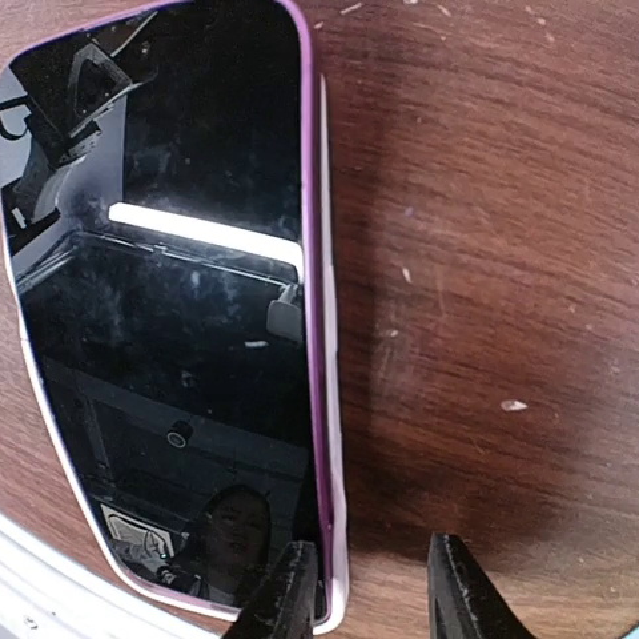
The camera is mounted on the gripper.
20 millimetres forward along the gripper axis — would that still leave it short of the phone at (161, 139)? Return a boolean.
False
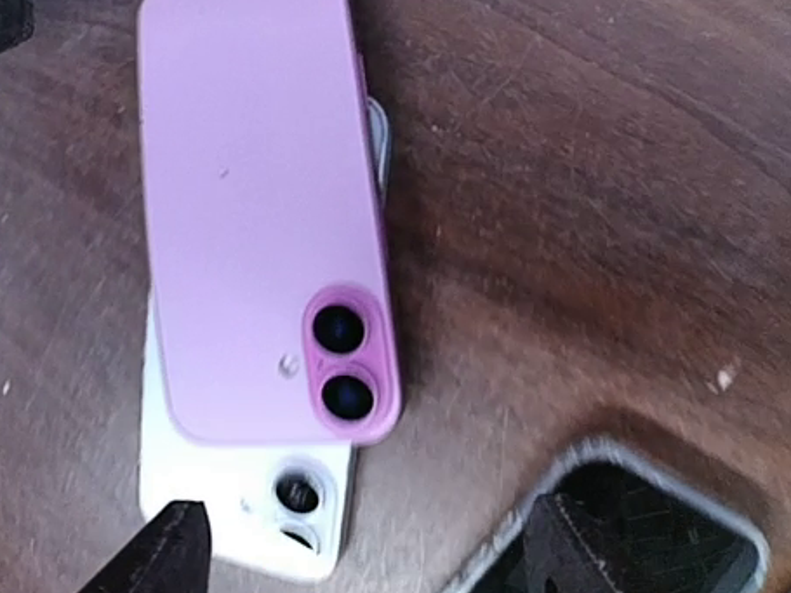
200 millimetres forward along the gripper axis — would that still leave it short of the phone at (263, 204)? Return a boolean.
False
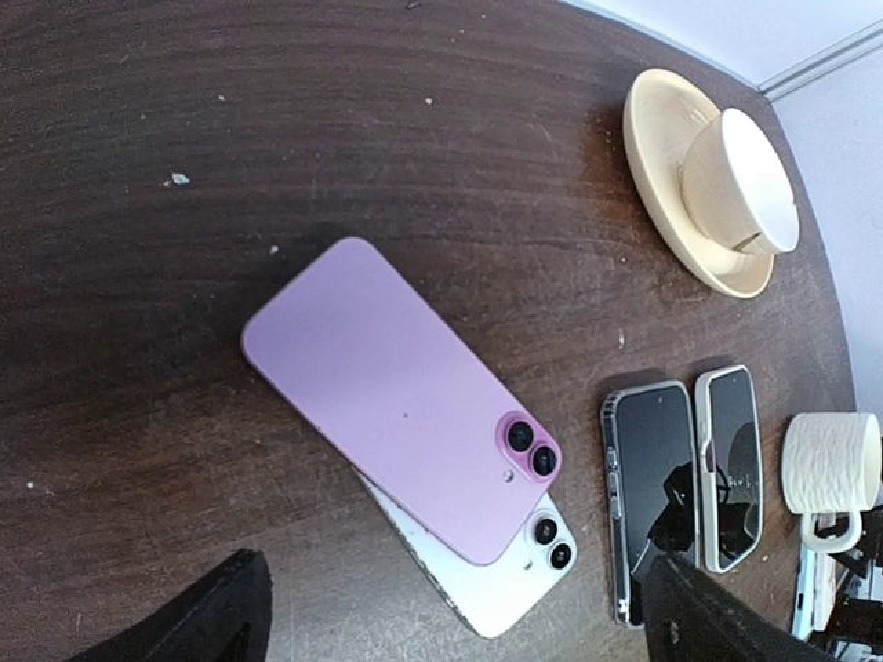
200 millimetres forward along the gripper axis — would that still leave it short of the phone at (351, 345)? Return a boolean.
False
